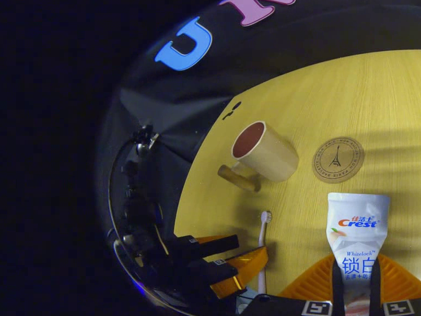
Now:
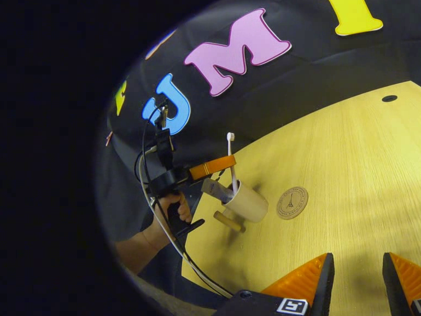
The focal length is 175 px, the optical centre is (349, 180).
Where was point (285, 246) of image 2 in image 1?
[323, 220]
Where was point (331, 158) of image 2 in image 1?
[398, 111]
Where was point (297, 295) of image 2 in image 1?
on the gripper
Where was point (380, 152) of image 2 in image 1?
out of view
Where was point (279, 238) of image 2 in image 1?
[315, 207]
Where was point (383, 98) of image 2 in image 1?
out of view
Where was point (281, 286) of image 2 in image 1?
on the gripper
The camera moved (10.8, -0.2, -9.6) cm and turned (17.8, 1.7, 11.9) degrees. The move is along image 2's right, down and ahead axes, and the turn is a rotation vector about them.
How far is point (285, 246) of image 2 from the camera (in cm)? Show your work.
Same point in image 1: (323, 220)
Lens distortion: too large to triangulate
Estimated depth ≈ 31.8 cm
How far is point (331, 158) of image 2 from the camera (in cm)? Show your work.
Same point in image 1: (398, 111)
Lens distortion: too large to triangulate
Estimated depth ≈ 43.9 cm
